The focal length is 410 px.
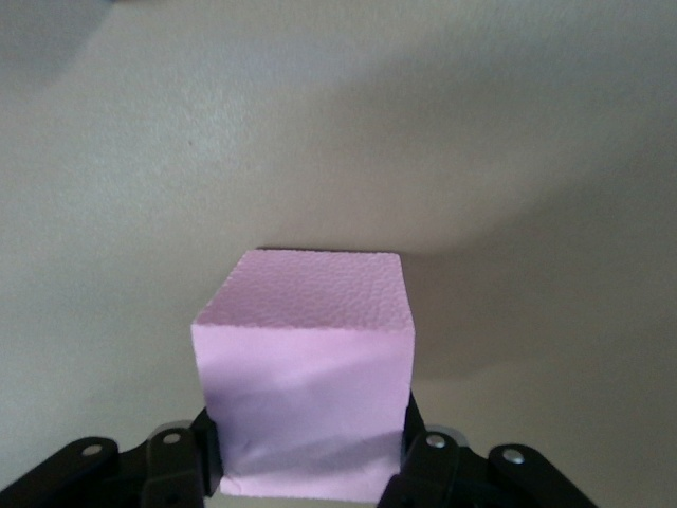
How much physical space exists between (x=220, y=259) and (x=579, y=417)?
0.574 ft

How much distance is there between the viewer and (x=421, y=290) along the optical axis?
0.17m

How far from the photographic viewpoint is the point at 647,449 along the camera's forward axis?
0.19m

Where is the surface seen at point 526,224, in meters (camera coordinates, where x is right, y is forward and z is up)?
(0.071, 0.158, 0.013)

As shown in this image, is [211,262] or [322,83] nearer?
[322,83]

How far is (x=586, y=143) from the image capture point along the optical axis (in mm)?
147

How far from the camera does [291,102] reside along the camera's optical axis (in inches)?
5.85

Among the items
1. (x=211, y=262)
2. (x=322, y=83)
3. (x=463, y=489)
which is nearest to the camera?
(x=463, y=489)

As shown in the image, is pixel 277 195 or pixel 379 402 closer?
pixel 379 402

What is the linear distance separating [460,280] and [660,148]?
0.09 metres

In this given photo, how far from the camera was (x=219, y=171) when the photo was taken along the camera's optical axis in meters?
0.16

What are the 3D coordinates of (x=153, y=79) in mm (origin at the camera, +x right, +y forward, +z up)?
(-69, 149, 65)

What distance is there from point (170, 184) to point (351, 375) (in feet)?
0.34

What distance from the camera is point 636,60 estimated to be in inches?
5.44

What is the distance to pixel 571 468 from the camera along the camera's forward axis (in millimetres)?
195

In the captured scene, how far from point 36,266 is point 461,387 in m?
0.19

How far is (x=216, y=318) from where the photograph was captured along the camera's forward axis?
11.3 centimetres
